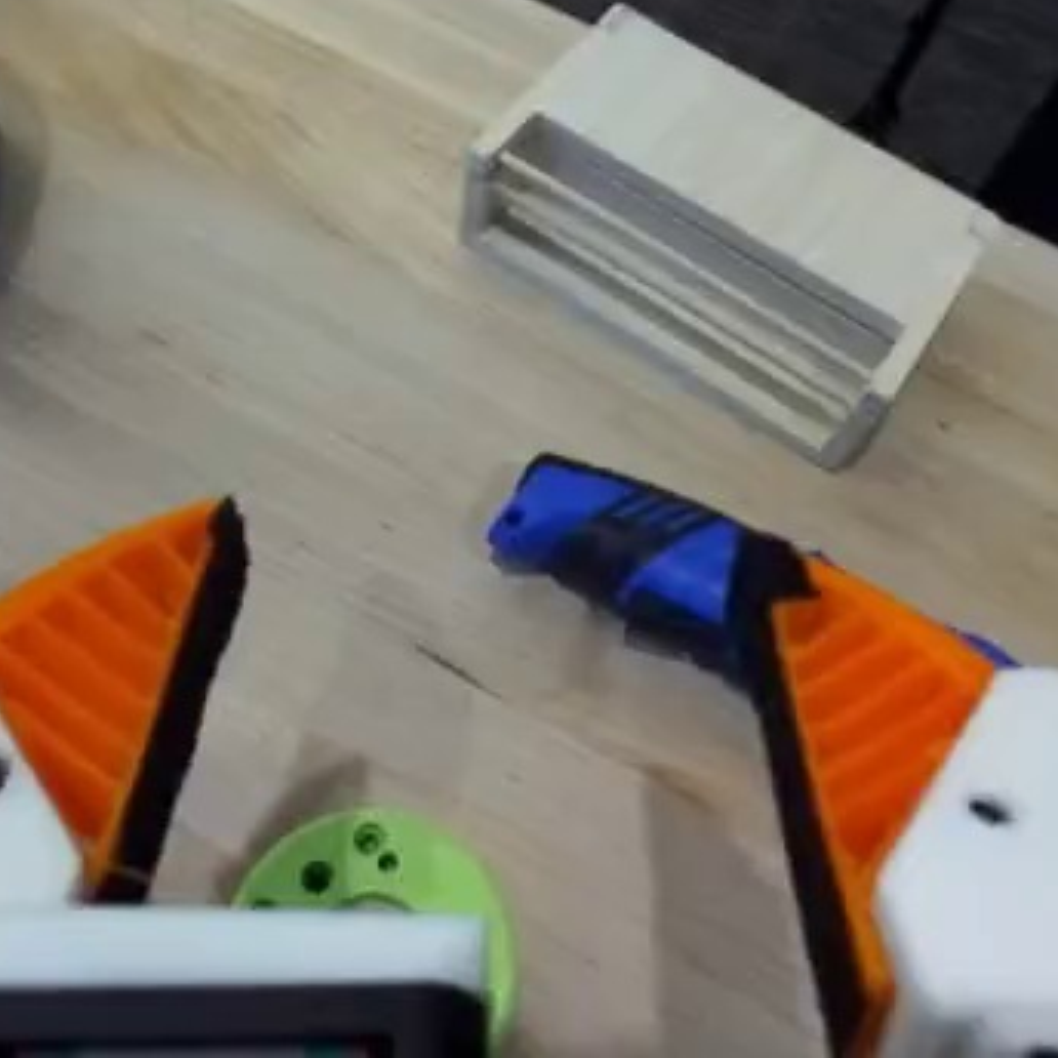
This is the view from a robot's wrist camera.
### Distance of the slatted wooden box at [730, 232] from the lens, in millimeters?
428 mm.

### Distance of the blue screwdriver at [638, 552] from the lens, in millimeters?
381 mm.

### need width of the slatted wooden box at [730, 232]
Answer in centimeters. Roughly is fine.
12 cm.

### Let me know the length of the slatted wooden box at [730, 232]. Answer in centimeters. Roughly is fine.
18 cm.

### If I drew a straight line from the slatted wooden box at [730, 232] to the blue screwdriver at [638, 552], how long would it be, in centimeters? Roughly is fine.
13 cm.

